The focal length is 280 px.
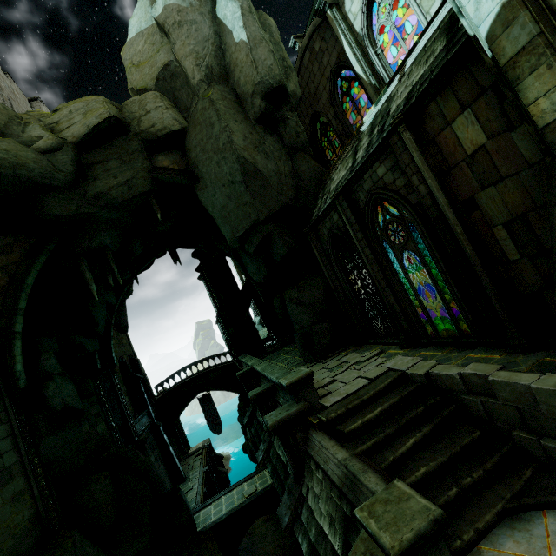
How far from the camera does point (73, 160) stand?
11.6 meters

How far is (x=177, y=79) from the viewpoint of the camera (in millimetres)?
14156

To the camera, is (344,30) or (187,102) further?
(187,102)

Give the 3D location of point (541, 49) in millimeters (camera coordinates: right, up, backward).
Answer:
(3453, 2998, -3641)

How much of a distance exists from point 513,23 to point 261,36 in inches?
446

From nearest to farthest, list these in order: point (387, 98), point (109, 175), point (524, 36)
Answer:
point (524, 36)
point (387, 98)
point (109, 175)

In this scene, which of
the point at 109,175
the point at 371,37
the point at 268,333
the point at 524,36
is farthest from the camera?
the point at 268,333

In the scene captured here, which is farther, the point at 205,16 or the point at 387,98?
the point at 205,16

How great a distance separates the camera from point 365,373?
339 inches

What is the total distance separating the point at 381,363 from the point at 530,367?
417cm

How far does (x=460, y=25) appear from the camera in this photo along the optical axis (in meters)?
5.27

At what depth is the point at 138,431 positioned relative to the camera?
2069cm

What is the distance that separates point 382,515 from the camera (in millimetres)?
3959

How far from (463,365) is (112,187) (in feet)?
47.4

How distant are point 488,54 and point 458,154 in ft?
5.94

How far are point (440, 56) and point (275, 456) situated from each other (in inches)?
475

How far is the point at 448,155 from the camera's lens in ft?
19.5

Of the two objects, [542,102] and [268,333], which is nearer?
[542,102]

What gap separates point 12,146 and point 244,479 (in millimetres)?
22641

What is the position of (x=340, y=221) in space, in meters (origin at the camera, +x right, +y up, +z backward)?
(2.37, 2.14, -10.48)

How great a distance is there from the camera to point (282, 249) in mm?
12930

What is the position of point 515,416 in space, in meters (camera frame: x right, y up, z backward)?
(4.35, -2.54, -5.09)

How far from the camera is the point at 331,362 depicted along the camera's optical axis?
38.2ft
